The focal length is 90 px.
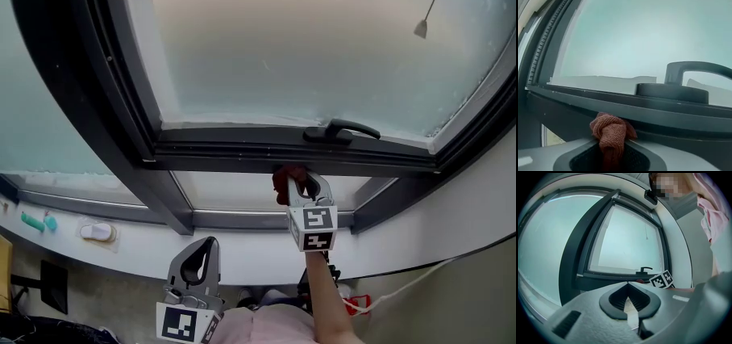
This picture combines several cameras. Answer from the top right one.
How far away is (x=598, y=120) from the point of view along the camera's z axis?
88mm

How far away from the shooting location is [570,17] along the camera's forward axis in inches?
12.27

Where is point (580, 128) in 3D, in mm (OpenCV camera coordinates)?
(-71, 68, 116)

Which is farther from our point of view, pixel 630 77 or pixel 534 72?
pixel 534 72

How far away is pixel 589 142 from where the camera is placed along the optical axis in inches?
2.77

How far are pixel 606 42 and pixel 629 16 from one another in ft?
0.35

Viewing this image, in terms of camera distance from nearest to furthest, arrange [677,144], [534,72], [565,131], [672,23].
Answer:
[677,144] → [565,131] → [672,23] → [534,72]

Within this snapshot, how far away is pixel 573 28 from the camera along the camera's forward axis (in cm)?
29.7

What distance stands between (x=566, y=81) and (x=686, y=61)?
30.6 centimetres

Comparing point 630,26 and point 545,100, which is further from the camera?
point 630,26

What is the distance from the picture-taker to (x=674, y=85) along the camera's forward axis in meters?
0.12

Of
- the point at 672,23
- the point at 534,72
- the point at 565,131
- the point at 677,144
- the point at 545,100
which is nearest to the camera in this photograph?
the point at 677,144

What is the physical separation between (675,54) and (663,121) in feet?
0.49

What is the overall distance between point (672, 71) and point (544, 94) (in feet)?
0.81

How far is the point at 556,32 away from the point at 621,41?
0.949 ft

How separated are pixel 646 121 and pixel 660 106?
0.097 ft

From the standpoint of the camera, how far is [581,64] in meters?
0.23

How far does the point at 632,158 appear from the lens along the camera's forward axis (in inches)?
2.57

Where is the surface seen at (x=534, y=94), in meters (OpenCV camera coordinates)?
(-0.273, 0.020, 0.181)

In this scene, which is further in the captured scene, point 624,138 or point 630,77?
point 630,77

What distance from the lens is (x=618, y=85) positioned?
0.19 m

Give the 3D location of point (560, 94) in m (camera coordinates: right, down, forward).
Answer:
(-0.108, 0.013, 0.122)

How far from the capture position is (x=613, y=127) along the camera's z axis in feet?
0.28
